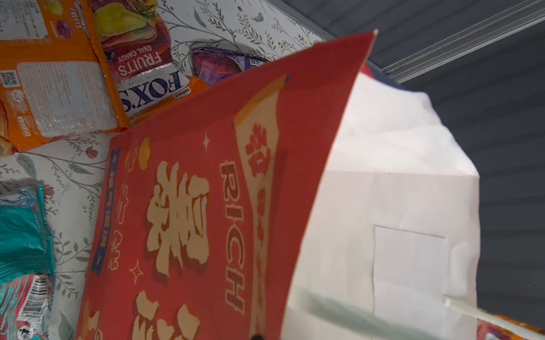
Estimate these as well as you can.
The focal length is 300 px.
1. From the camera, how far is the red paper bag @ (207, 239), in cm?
The red paper bag @ (207, 239) sits about 11.0 cm away.
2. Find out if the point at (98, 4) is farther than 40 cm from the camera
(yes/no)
No
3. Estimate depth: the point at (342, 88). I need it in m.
It's about 0.077 m away.
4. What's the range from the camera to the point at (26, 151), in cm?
Roughly 25.8 cm.
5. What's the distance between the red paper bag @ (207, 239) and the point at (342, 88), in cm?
The distance is about 6.9 cm.
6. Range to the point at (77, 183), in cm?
29.2 cm or so.
